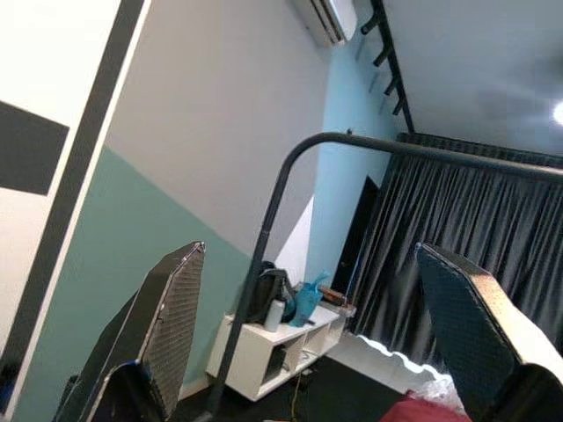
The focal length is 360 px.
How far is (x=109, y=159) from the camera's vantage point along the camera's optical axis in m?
1.083

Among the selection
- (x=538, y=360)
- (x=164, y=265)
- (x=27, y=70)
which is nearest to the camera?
(x=538, y=360)

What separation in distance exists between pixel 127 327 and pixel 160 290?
1.1 centimetres

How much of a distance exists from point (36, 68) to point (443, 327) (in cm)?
109.3

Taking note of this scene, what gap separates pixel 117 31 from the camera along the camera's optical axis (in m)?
1.018

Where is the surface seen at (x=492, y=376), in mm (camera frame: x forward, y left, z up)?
(71, -43, -35)

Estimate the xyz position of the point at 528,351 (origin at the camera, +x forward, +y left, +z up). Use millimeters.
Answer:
(66, -47, -28)

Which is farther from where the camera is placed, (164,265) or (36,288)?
(36,288)

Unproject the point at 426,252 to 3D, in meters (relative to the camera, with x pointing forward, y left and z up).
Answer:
(0.105, -0.043, -0.015)

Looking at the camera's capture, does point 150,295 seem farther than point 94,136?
No

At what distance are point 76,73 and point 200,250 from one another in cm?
106.7

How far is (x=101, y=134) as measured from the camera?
1.043 m

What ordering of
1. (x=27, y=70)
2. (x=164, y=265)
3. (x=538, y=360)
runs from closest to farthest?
(x=538, y=360)
(x=164, y=265)
(x=27, y=70)

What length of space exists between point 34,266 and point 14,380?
0.294 metres

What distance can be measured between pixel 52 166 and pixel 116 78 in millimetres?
311

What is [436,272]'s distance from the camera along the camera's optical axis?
0.097m

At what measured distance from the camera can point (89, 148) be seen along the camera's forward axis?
3.362ft

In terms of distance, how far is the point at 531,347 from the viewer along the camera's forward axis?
67mm

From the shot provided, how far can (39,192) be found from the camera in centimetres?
94.3

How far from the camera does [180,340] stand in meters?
0.088

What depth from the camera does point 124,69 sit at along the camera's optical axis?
1.056m

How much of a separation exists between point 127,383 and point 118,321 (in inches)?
0.62

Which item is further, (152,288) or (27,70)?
(27,70)
